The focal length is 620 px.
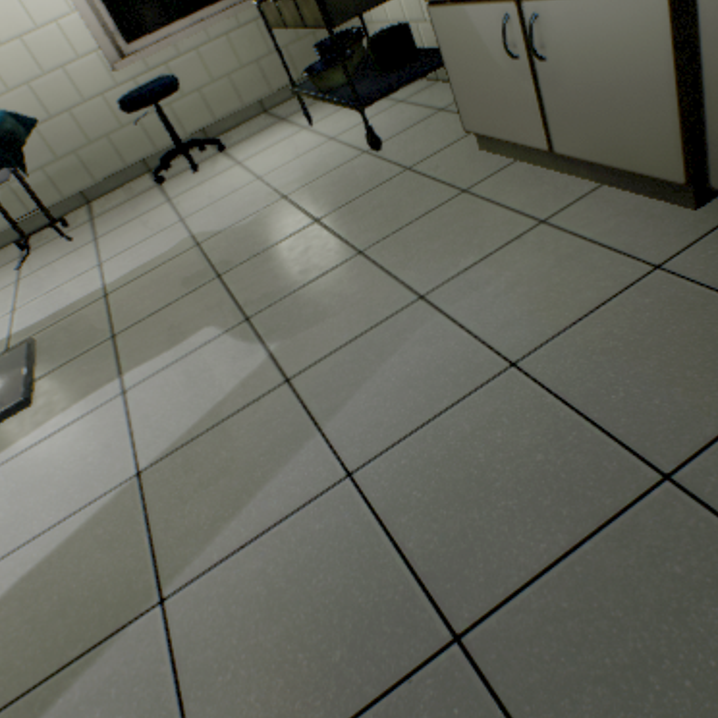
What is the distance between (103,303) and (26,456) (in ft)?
3.33

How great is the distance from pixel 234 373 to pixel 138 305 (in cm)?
99

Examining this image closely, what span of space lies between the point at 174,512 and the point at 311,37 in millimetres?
4275

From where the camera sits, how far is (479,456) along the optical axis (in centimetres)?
139

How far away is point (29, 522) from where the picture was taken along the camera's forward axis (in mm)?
1890

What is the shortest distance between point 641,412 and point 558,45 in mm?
1196

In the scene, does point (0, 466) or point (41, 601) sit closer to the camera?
point (41, 601)

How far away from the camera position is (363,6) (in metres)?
2.86

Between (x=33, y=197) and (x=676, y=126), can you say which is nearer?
(x=676, y=126)

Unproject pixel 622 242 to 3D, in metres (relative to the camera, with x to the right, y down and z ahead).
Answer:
(0.79, -0.35, 1.78)

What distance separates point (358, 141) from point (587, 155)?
68.2 inches

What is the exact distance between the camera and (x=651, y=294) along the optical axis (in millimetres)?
1564

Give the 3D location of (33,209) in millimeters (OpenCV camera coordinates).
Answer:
(-2330, -1095, 4595)

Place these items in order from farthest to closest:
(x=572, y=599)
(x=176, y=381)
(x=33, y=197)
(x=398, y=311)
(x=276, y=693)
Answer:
1. (x=33, y=197)
2. (x=176, y=381)
3. (x=398, y=311)
4. (x=276, y=693)
5. (x=572, y=599)

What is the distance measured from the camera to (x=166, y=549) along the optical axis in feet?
5.16

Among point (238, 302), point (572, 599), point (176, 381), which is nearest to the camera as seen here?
point (572, 599)

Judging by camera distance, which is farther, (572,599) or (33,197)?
(33,197)

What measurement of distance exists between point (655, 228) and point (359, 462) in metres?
1.11

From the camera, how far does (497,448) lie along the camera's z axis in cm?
139

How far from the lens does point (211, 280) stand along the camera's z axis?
2.73 m

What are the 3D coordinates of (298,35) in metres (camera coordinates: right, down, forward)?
(-0.46, -2.52, 4.74)

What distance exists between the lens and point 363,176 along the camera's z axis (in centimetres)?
300

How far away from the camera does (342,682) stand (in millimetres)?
1134
